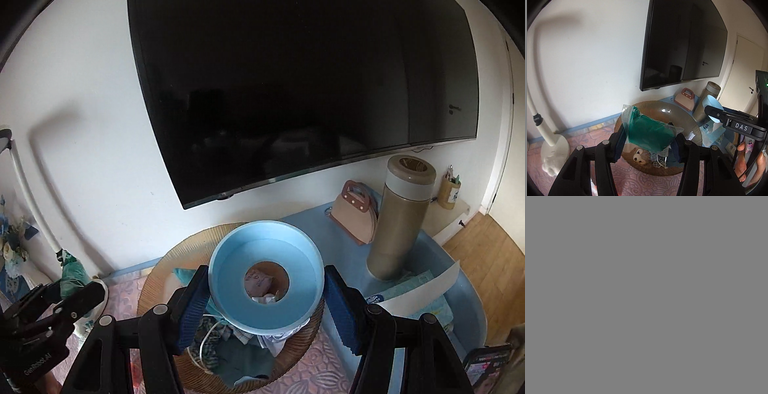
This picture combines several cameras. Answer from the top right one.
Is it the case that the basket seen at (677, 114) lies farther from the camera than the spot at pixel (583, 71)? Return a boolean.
true
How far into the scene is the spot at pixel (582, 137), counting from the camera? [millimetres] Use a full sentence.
The estimated depth of the spot at pixel (582, 137) from the camera is 253 millimetres.
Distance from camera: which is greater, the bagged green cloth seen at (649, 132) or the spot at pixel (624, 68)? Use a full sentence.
Between the bagged green cloth seen at (649, 132) and the spot at pixel (624, 68), the one lying at greater depth is the spot at pixel (624, 68).
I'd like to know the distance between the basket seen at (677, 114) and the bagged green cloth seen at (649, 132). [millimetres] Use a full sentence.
The distance separating the basket seen at (677, 114) and the bagged green cloth seen at (649, 132) is roughly 271 millimetres.
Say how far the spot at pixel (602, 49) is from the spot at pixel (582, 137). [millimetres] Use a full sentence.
Taking depth into account, the spot at pixel (602, 49) and the spot at pixel (582, 137) are 301 millimetres apart.
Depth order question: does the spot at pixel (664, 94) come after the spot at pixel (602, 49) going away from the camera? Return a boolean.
true
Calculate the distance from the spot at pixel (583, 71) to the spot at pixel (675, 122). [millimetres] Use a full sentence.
The distance from the spot at pixel (583, 71) to the spot at pixel (675, 122) is 362 millimetres.
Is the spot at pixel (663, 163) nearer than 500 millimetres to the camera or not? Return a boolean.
true
